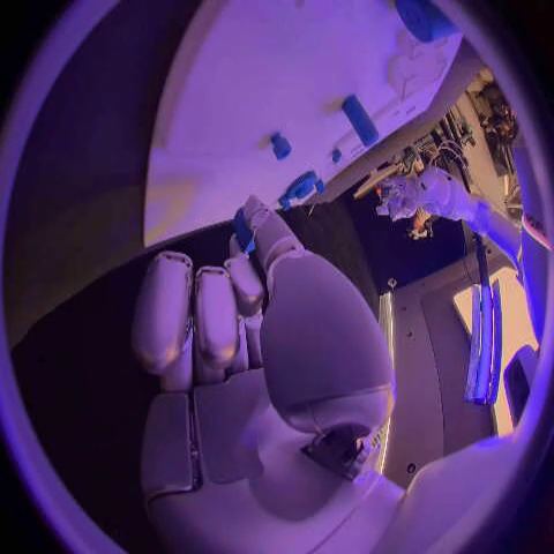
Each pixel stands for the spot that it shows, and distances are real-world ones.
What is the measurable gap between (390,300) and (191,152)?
3035 millimetres

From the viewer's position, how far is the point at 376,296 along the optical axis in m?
2.163

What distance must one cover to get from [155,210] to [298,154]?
0.153m

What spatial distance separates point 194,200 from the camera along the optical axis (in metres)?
0.132

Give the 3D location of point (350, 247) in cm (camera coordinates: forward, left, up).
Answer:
(175.1, -94.4, 28.6)

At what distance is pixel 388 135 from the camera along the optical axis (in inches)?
8.90

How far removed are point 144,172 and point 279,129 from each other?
9.7cm

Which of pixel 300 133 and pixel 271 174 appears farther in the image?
pixel 271 174

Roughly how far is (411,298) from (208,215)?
2.953 m

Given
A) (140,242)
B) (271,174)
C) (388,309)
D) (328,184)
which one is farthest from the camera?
(388,309)

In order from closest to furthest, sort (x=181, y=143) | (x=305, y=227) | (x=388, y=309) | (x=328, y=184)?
(x=181, y=143) → (x=328, y=184) → (x=305, y=227) → (x=388, y=309)

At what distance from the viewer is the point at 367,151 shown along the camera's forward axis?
0.911 ft

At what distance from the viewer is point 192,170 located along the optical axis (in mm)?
96

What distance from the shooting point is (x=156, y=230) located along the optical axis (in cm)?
12.7

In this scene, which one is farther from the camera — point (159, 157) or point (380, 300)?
point (380, 300)

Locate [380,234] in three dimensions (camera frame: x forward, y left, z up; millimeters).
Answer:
(2175, -1770, 554)

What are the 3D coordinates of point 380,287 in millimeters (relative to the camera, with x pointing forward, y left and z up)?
(2410, -1932, -161)

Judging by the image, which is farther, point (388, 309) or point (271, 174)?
point (388, 309)

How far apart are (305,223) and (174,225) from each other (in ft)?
3.482

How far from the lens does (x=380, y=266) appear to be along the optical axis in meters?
2.315

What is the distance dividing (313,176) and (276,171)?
0.297ft

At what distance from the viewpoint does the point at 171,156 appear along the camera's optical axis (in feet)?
0.240

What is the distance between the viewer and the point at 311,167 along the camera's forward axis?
0.223 metres
